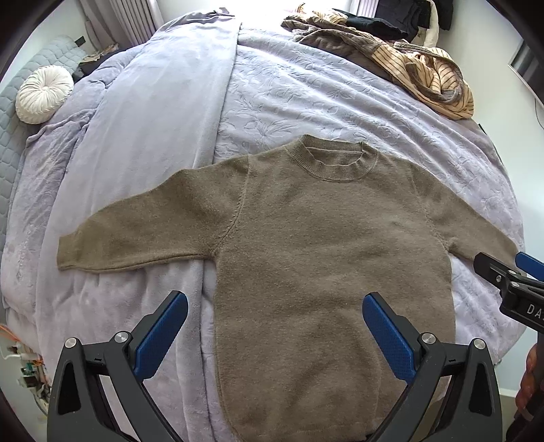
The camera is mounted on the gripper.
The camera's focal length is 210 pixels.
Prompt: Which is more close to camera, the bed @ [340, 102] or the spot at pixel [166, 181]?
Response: Going with the spot at pixel [166, 181].

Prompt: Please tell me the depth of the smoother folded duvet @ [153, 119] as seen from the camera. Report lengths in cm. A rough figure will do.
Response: Around 39 cm.

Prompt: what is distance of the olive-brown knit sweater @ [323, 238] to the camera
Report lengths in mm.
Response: 307 mm from the camera.

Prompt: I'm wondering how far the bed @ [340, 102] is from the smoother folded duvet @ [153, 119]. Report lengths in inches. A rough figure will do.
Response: 17 in or so.

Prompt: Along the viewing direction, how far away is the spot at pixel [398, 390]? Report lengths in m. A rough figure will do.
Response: The camera is 0.21 m from the spot at pixel [398, 390].

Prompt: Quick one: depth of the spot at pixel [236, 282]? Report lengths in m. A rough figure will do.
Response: Around 0.29 m.

